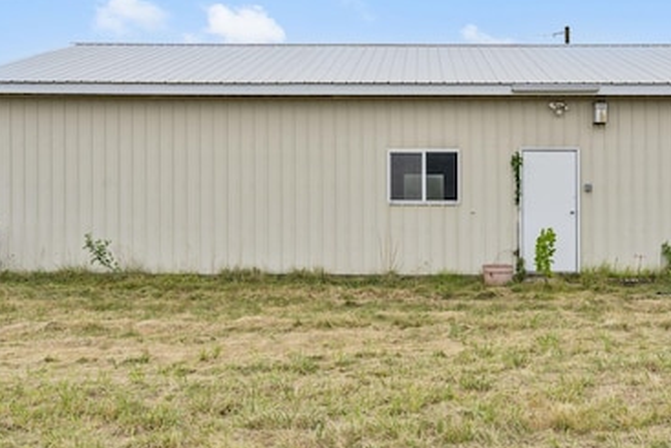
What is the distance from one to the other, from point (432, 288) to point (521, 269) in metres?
1.35

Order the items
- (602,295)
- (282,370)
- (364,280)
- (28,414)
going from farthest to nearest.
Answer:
(364,280) > (602,295) > (282,370) > (28,414)

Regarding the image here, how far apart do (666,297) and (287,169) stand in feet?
15.9

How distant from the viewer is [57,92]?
27.6ft

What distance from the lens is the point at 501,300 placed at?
6.58 metres

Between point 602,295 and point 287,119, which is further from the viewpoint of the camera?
point 287,119

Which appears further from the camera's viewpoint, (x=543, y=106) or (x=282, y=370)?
(x=543, y=106)

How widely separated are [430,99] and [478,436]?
19.0 feet

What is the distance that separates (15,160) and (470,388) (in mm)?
7270

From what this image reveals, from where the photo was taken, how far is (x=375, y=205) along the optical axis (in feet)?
26.9

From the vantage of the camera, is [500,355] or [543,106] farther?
[543,106]

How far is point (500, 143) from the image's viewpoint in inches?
313

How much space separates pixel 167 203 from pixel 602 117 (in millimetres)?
5730

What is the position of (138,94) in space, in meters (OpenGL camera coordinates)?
(-2.46, 1.66, -8.34)

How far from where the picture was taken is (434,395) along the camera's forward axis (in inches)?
138

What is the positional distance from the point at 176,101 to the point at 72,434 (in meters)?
5.95

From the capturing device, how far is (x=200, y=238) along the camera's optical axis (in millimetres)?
8496

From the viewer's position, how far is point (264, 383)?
388 cm

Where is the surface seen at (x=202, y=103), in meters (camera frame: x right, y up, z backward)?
(-1.70, 1.58, -8.44)

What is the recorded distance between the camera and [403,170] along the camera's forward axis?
321 inches

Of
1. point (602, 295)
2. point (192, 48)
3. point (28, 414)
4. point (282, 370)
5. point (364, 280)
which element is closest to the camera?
point (28, 414)

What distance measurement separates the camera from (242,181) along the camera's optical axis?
842 cm

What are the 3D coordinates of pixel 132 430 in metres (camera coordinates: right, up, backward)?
(-0.94, -0.97, -3.17)
